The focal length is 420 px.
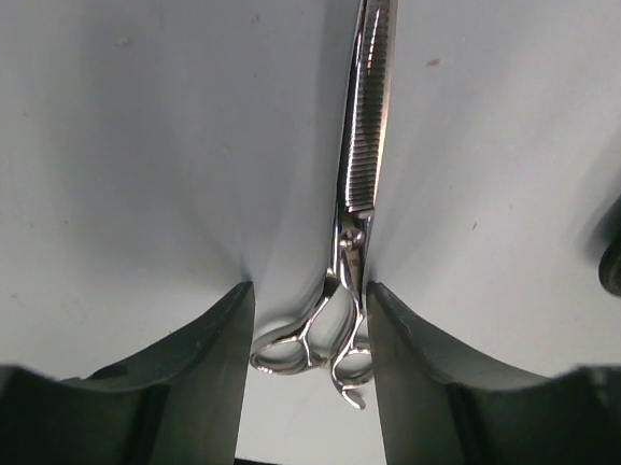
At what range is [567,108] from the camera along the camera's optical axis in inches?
4.47

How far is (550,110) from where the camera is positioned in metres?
0.114

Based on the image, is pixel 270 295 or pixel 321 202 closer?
pixel 321 202

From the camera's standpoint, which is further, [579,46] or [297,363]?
[297,363]

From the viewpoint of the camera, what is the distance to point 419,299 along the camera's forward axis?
155mm

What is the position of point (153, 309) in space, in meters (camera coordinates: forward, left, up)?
(0.155, 0.058, -0.028)

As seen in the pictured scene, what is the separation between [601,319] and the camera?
16.5 cm

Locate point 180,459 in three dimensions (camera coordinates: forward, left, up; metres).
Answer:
(0.068, 0.021, -0.037)

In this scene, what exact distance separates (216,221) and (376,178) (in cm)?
5.1

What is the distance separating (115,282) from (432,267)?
0.363 ft

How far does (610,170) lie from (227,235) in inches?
4.70

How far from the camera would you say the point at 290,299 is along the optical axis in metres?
0.153

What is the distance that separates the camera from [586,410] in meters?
0.036

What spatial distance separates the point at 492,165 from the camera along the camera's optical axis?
0.123 meters

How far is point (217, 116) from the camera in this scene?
11.3 cm

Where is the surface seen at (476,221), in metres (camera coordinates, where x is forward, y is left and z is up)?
(0.135, -0.054, 0.004)

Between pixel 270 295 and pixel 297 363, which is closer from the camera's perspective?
pixel 270 295

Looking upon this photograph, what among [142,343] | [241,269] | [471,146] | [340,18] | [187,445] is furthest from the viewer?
[142,343]

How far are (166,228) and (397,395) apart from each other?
0.085 meters

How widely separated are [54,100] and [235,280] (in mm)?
75

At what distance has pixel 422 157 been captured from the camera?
12.1cm

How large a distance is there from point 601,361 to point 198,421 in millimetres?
181

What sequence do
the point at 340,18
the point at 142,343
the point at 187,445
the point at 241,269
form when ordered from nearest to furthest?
the point at 187,445 → the point at 340,18 → the point at 241,269 → the point at 142,343
